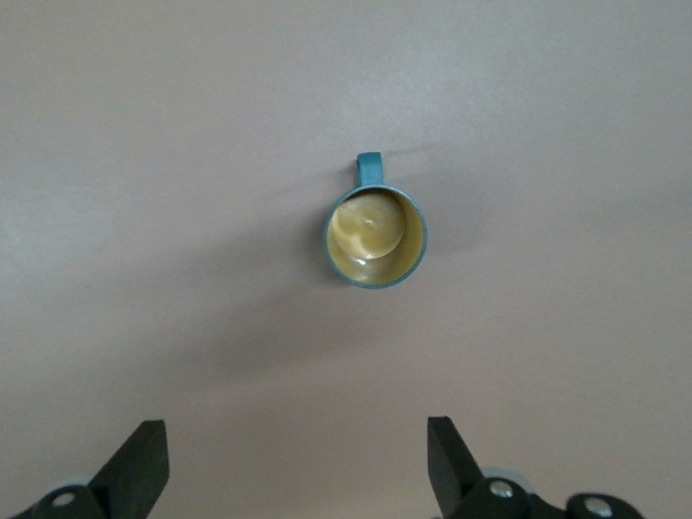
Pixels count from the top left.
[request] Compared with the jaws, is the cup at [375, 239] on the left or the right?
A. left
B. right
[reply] B. right
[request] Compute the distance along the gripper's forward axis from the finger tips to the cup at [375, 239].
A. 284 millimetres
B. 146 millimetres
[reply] A. 284 millimetres
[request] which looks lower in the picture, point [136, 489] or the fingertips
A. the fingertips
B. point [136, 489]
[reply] B. point [136, 489]
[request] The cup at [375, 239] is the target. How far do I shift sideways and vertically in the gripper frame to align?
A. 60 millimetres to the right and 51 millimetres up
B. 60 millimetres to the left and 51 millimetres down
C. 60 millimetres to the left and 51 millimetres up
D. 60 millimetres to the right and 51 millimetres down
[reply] A. 60 millimetres to the right and 51 millimetres up
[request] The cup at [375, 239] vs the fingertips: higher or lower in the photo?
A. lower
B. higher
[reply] B. higher
